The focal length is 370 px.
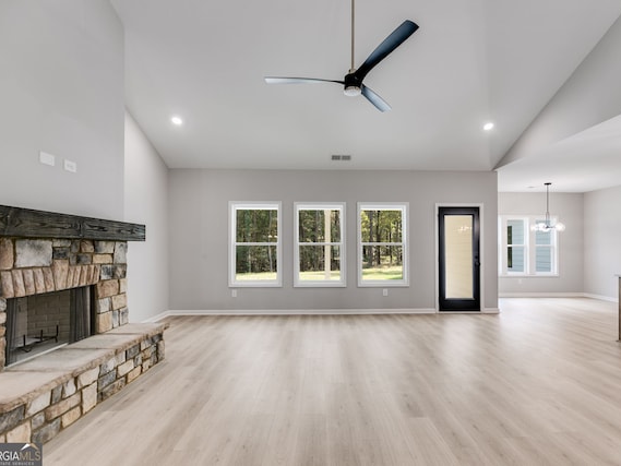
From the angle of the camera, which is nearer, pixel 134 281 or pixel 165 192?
pixel 134 281

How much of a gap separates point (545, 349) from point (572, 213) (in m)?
6.14

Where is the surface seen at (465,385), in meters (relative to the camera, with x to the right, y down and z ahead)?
(1.37, 1.35, 3.18)

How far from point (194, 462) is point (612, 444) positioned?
254 centimetres

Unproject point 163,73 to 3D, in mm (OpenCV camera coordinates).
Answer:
(-1831, -1987, 4616)

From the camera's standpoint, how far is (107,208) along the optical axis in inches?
148

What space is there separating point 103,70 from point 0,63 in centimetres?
138

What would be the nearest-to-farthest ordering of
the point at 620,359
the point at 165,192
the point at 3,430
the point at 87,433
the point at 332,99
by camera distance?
the point at 3,430
the point at 87,433
the point at 620,359
the point at 332,99
the point at 165,192

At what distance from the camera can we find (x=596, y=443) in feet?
7.29

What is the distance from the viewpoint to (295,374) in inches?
138

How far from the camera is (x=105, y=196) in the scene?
373cm

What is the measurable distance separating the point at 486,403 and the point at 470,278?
4337mm

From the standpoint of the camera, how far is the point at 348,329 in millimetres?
5449

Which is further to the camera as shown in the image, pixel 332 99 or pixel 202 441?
pixel 332 99

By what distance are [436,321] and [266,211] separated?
3.57m

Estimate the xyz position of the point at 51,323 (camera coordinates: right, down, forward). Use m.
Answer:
(-2.20, 0.77, 3.19)

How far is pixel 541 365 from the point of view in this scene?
3708 mm

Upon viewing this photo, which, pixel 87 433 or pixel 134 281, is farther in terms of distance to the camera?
pixel 134 281

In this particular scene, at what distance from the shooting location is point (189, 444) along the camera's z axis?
2.29m

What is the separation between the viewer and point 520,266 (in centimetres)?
891

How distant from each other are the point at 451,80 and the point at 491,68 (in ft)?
1.57

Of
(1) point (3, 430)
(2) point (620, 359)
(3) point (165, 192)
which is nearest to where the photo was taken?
(1) point (3, 430)

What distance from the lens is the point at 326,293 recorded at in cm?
671
